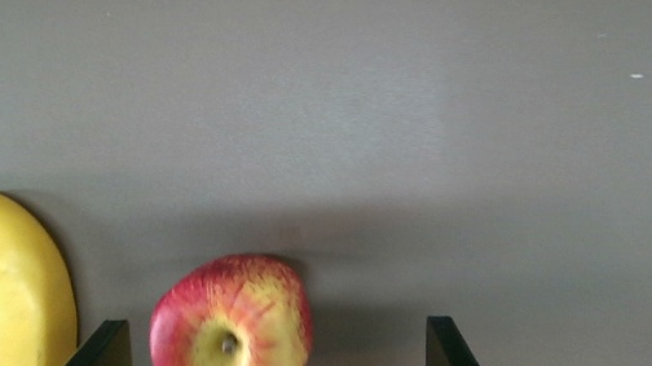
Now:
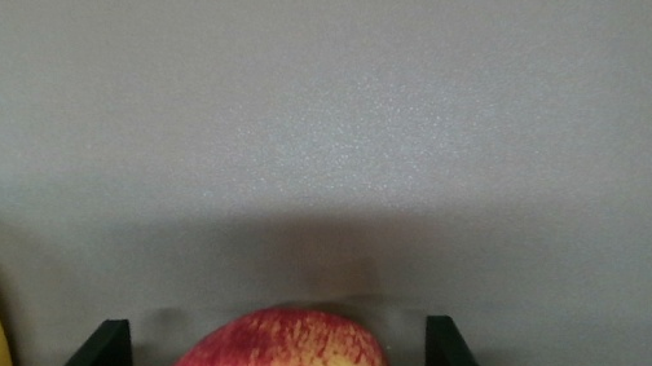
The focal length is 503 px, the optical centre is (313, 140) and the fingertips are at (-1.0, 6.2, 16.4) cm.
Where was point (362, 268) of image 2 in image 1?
[293, 232]
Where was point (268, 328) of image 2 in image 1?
[233, 262]
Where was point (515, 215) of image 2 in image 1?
[387, 202]
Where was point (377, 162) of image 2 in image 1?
[303, 167]
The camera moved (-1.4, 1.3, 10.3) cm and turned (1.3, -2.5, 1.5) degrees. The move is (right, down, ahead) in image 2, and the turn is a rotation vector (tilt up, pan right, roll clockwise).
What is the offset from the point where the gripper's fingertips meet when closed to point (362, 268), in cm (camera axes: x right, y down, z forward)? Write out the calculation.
Match in image 1: (293, 232)
Lens distortion: small
Corrected for the turn = (293, 232) rotated by (-1.3, 2.5, -1.5) degrees = (317, 244)
Shift in x = 317 - 362 = -45 px
Pixels from centre = 317 - 313 = 4 px
Depth = (focal length · move right - pixels from centre · move ahead) / shift = (503 · (-1.4) - 4 · 10.3) / (-45) = (-704.2 - 41.2) / (-45) = -745.4 / (-45) = 16.6 cm
Right of the camera = (x - centre x) · depth / focal length = (362 - 313) · 16.6 / 503 = 1.6 cm
Down from the camera = (y - centre y) · depth / focal length = (268 - 140) · 16.6 / 503 = 4.2 cm
Offset = (right, down, depth) - fingertips = (1.6, 4.2, 16.6) - (-1.0, 6.2, 16.4) = (2.6, -2.0, 0.2) cm
Would closing now pinch that exact spot? no
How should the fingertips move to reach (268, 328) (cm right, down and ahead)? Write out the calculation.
Match in image 1: (233, 262)
Lens distortion: small
Corrected for the turn = (233, 262) rotated by (-1.3, 2.5, -1.5) degrees = (258, 275)
Shift in y = 275 - 328 = -53 px
Pixels from centre = 275 - 140 = 135 px
Depth = (focal length · move down - pixels from centre · move ahead) / shift = (503 · 1.3 - 135 · 10.3) / (-53) = (653.9 - 1390.5) / (-53) = -736.6 / (-53) = 13.9 cm
Right of the camera = (x - centre x) · depth / focal length = (268 - 313) · 13.9 / 503 = -1.2 cm
Down from the camera = (y - centre y) · depth / focal length = (328 - 140) · 13.9 / 503 = 5.2 cm
Offset = (right, down, depth) - fingertips = (-1.2, 5.2, 13.9) - (-1.0, 6.2, 16.4) = (-0.2, -1.0, -2.5) cm
Would closing now pinch that exact spot? maybe
